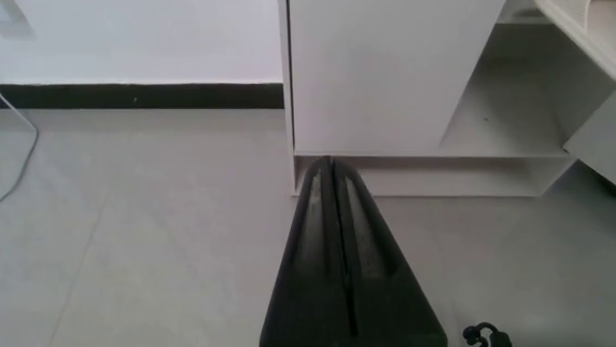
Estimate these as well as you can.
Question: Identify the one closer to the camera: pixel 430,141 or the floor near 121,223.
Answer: Pixel 430,141.

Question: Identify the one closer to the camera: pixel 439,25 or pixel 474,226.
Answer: Pixel 439,25.

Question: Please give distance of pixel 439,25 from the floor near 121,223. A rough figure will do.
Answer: Approx. 68 centimetres.

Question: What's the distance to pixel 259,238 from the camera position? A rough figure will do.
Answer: Approx. 70 centimetres.

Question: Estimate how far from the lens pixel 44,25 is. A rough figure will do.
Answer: Approx. 74 centimetres.

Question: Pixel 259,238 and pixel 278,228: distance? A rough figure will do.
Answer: Approx. 4 centimetres.

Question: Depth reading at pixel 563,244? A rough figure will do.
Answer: Approx. 71 centimetres.

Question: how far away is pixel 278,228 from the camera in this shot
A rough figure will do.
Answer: Approx. 71 centimetres.

